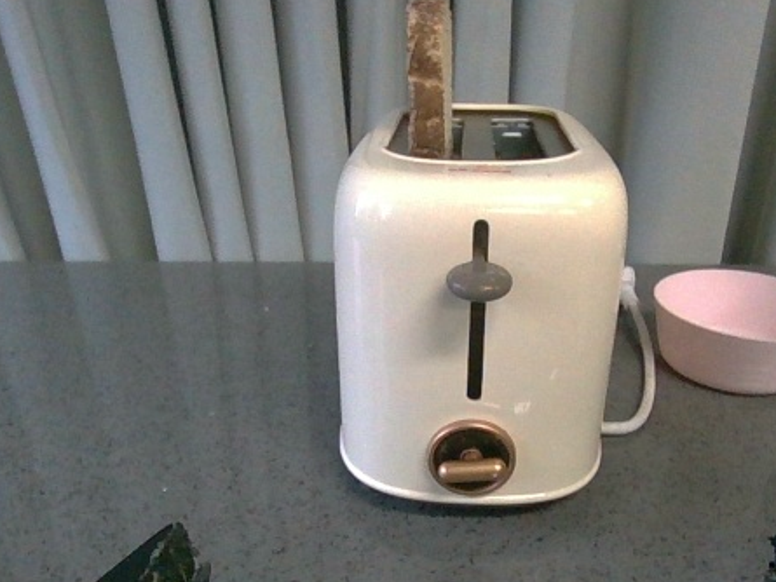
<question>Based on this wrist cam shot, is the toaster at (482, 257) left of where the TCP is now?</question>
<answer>No.</answer>
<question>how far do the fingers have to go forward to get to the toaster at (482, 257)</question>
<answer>178 millimetres.</answer>
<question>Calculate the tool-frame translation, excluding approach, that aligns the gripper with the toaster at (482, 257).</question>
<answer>19 millimetres right, then 22 millimetres down.</answer>
